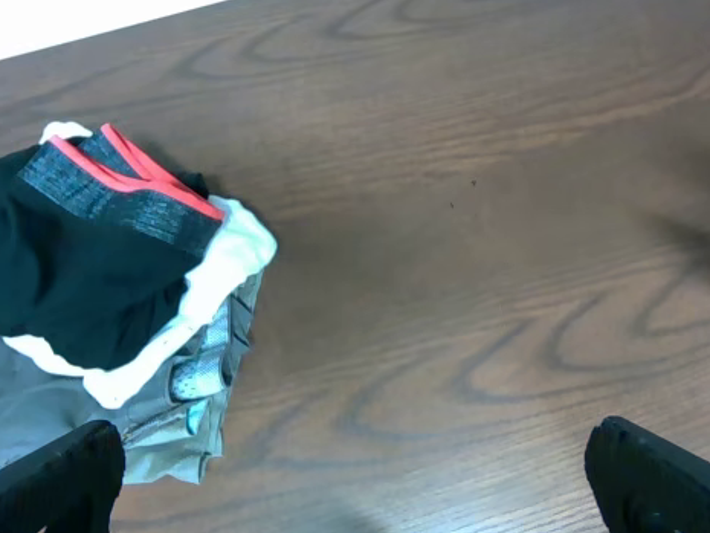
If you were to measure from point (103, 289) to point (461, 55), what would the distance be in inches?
19.51

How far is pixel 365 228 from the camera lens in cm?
54.2

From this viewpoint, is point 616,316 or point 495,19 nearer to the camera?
point 616,316

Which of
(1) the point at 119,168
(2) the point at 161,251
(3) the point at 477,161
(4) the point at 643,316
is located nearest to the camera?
(2) the point at 161,251

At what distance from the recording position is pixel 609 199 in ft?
1.79

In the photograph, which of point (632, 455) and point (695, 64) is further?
point (695, 64)

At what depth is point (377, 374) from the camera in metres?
0.49

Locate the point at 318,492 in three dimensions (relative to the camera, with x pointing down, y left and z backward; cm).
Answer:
(20.6, 3.3, -45.0)

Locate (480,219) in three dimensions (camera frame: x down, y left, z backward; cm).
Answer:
(-5.2, -13.7, -54.2)

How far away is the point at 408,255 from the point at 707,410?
0.32 m

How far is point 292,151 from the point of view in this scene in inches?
22.79

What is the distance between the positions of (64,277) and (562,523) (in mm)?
466

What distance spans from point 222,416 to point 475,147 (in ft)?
1.31

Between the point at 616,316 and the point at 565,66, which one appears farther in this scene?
the point at 565,66

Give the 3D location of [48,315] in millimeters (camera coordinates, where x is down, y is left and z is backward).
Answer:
(37, 232, -372)

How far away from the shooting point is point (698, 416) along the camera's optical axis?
463 mm

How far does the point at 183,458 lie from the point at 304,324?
0.541 ft

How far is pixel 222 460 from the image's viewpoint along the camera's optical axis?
462mm

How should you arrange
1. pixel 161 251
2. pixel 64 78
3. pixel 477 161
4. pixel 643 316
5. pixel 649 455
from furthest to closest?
pixel 64 78, pixel 477 161, pixel 643 316, pixel 161 251, pixel 649 455

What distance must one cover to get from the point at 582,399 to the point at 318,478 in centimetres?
26.1

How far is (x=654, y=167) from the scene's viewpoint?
22.00 inches

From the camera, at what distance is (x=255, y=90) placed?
24.09 inches

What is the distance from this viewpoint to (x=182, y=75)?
624 millimetres
